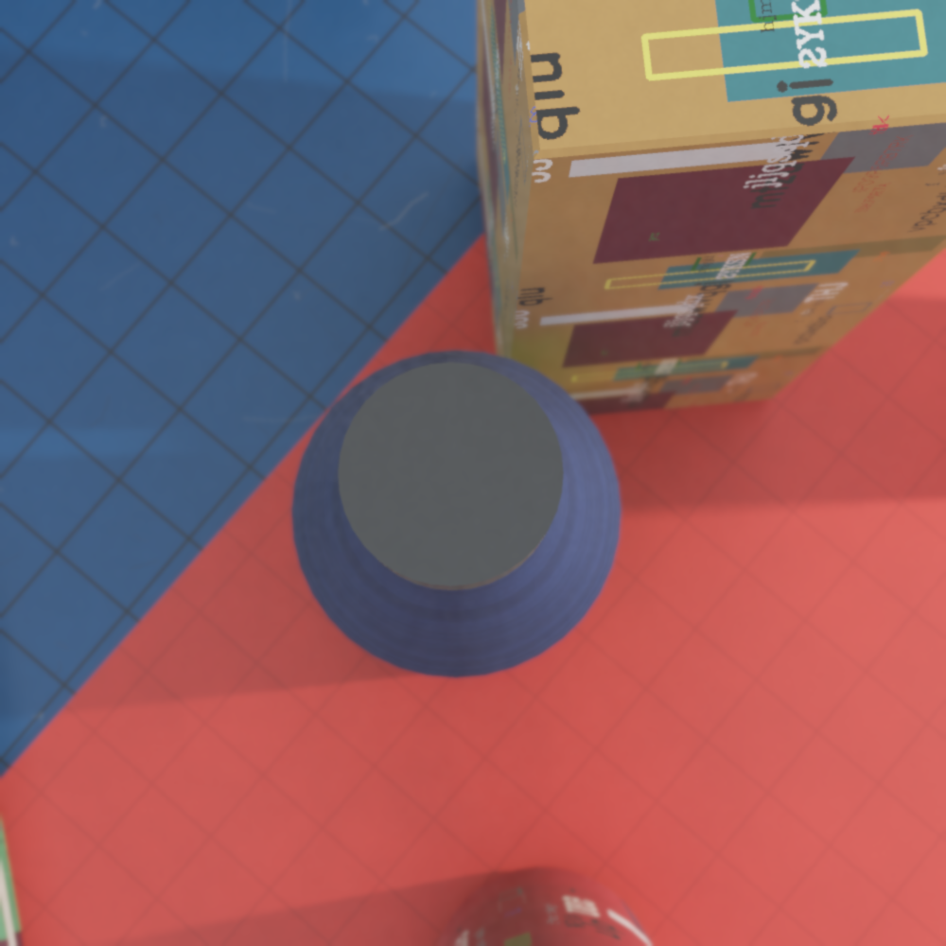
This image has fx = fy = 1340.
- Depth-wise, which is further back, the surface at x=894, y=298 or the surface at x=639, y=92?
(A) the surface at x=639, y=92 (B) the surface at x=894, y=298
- (B)
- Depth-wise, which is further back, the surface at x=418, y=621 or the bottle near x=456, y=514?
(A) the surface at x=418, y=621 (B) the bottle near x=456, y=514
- (A)
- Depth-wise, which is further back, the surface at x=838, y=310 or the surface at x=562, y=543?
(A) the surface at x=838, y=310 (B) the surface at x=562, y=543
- (A)
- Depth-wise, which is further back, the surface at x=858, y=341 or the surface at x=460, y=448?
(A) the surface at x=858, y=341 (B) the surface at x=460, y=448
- (A)
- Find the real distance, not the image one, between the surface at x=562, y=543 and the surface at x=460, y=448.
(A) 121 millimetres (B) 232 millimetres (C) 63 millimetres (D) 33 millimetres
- (D)
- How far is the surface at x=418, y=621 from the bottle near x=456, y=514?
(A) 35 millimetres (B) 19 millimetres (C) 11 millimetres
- (A)
